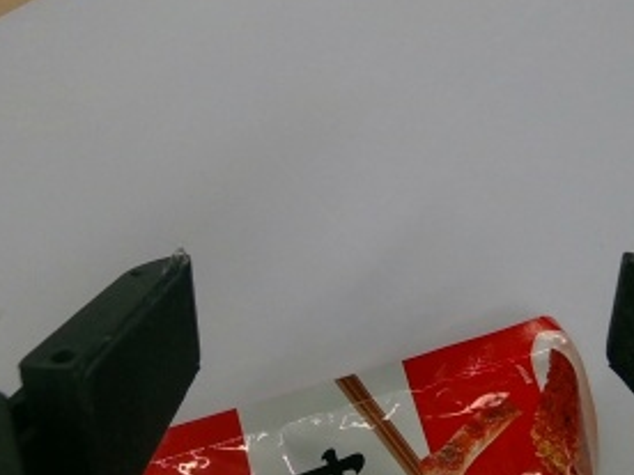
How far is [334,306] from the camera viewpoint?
194 millimetres

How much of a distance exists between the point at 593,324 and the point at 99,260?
0.656ft

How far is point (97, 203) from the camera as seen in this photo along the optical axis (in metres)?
0.233

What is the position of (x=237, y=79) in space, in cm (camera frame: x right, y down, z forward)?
(-4.1, -8.2, 26.4)

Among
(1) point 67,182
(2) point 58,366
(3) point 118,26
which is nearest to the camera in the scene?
(2) point 58,366

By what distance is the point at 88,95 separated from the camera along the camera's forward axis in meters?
0.270

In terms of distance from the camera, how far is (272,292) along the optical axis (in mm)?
200

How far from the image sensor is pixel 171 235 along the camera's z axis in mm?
220

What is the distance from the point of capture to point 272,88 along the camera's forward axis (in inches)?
10.12

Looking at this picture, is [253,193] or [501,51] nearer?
[253,193]

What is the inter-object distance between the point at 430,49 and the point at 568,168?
9.7 cm

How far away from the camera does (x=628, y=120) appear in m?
0.221

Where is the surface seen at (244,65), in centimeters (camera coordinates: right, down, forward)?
(-3.8, -9.1, 26.8)

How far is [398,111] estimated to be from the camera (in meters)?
0.240

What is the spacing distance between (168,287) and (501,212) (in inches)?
6.24

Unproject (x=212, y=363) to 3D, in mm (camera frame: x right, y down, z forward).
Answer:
(-39, 47, 188)

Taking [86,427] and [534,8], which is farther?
[534,8]

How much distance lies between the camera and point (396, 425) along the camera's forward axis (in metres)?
0.155

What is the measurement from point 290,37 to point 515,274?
0.176 metres

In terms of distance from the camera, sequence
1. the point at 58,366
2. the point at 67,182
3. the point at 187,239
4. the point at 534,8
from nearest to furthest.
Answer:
the point at 58,366
the point at 187,239
the point at 67,182
the point at 534,8

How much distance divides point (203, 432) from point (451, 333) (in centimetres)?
9.4

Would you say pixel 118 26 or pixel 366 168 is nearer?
pixel 366 168

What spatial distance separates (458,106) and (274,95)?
0.091 metres
